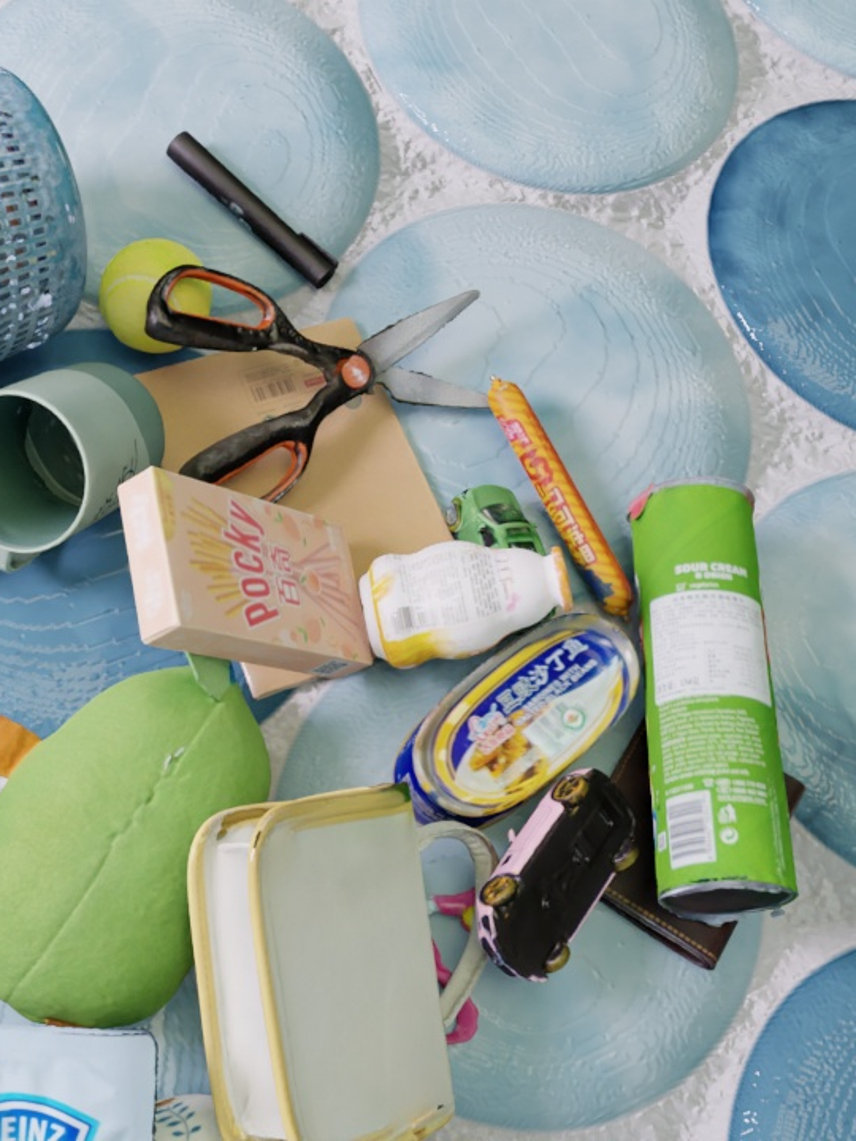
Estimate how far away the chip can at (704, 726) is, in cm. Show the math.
Edge pixels: (687, 483), (729, 916)
Physical span across the view: about 23.4 cm
Span in the image = sqrt((729 - 687)^2 + (916 - 483)^2) = 435 px
Focal length: about 1450 px
Distance from the camera = focal length * physical span / span in the image = 1450 * 23.4 / 435 = 78.0 cm
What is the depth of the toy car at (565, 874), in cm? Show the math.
Edge pixels: (615, 784), (496, 965)
Physical span across the view: about 11.0 cm
Span in the image = sqrt((615 - 496)^2 + (965 - 784)^2) = 217 px
Distance from the camera = focal length * physical span / span in the image = 1450 * 11.0 / 217 = 73.5 cm
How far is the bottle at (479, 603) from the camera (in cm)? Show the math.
Edge pixels: (363, 615), (567, 575)
Physical span across the view: about 11.1 cm
Span in the image = sqrt((567 - 363)^2 + (615 - 575)^2) = 208 px
Distance from the camera = focal length * physical span / span in the image = 1450 * 11.1 / 208 = 77.4 cm
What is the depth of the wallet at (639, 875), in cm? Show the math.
Edge pixels: (794, 777), (697, 966)
Physical span across the view: about 11.6 cm
Span in the image = sqrt((794 - 697)^2 + (966 - 777)^2) = 212 px
Distance from the camera = focal length * physical span / span in the image = 1450 * 11.6 / 212 = 79.3 cm
